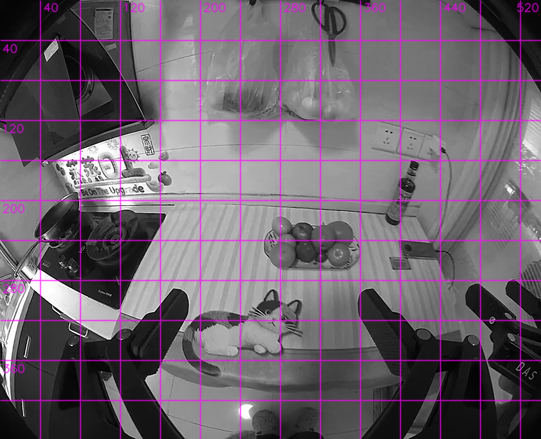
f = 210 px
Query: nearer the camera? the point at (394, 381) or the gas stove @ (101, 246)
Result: The point at (394, 381) is nearer.
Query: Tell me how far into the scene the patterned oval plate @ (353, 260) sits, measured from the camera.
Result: Its depth is about 21.1 inches.
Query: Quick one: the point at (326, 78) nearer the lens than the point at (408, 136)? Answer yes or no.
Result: yes
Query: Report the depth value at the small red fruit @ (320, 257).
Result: 21.1 inches from the camera.
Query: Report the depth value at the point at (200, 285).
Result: Maybe 19.9 inches.
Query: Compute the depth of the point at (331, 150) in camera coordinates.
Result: Maybe 22.2 inches.
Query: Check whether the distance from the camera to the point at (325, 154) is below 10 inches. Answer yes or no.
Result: no
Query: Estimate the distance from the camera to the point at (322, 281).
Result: It's roughly 20.3 inches from the lens.
